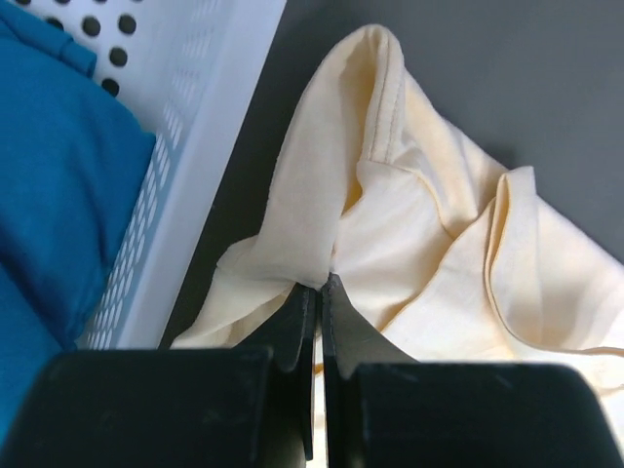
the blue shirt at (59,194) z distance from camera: 138 mm
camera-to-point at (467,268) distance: 187 mm
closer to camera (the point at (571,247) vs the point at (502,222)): The point at (502,222)
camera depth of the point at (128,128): 139 mm
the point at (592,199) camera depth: 230 mm
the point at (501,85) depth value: 189 mm
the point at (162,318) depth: 112 mm
